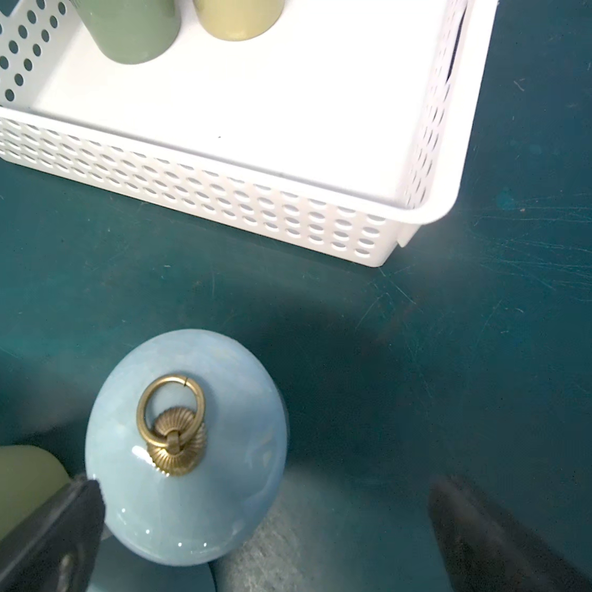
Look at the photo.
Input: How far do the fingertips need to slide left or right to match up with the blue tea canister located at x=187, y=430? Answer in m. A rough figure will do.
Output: 0.03 metres left
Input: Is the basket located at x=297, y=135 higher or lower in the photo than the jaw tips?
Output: Higher
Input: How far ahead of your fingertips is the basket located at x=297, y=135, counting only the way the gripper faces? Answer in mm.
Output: ~242 millimetres
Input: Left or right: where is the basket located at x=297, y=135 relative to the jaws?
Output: Right
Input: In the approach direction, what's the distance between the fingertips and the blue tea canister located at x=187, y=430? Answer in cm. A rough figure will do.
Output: ~3 centimetres
